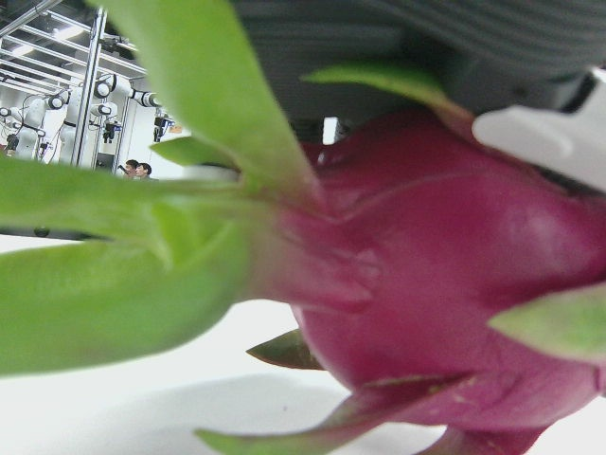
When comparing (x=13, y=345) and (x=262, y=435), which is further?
(x=262, y=435)

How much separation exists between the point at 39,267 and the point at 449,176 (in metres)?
0.090

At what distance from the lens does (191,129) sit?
0.084 meters

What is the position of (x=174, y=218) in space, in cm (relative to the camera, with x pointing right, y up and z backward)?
(-2.6, 0.1, -8.8)

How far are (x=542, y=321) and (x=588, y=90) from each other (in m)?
0.048

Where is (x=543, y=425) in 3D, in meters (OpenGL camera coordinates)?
(0.061, -0.051, -0.112)

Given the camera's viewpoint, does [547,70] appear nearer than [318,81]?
Yes

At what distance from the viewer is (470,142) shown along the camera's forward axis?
0.096 m

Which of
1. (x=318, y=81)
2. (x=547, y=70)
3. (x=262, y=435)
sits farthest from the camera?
(x=262, y=435)

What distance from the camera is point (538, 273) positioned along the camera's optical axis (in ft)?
0.314

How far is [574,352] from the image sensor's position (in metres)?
0.091

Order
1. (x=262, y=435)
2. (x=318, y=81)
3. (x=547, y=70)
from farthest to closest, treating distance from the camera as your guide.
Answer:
(x=262, y=435) → (x=318, y=81) → (x=547, y=70)

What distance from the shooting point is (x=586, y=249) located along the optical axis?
9.6 cm

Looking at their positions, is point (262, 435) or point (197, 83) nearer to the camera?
point (197, 83)

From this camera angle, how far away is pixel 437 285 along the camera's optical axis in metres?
0.098

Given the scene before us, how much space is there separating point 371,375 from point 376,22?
8.2 cm

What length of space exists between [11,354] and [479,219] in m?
0.102

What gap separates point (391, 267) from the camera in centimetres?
9.9

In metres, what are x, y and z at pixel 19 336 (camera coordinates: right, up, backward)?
(-0.058, -0.023, -0.089)

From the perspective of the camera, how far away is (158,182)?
0.093m

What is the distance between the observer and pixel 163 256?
0.090 meters

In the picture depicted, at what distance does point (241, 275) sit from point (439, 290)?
0.044 m

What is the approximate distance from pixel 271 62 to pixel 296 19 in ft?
0.035
